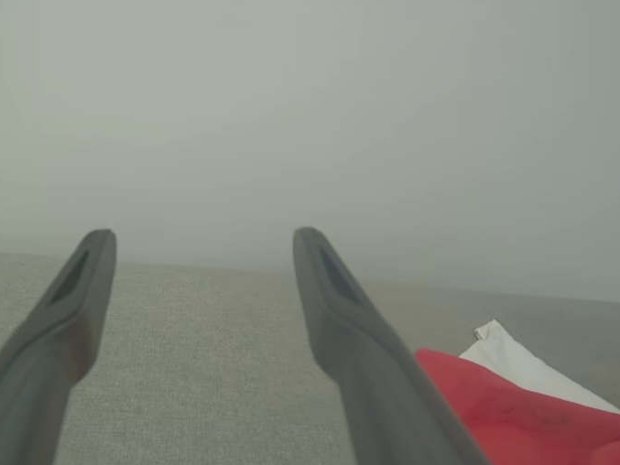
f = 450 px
The camera sees pixel <422, 8> at a depth of 60.6 cm.
The camera is separated from pixel <423, 87> by 65.1 cm.
Comparing how far pixel <56, 374> and pixel <92, 451> are from the camera, the farther is pixel <92, 451>.
The depth of pixel <38, 159> exceeds that of pixel <104, 437> by 30.5 cm.
Relative to the camera, pixel <597, 323> sits at a depth of 55.9 cm.
A straight line from pixel <422, 8> to pixel <597, 323> would be 43.1 cm long.
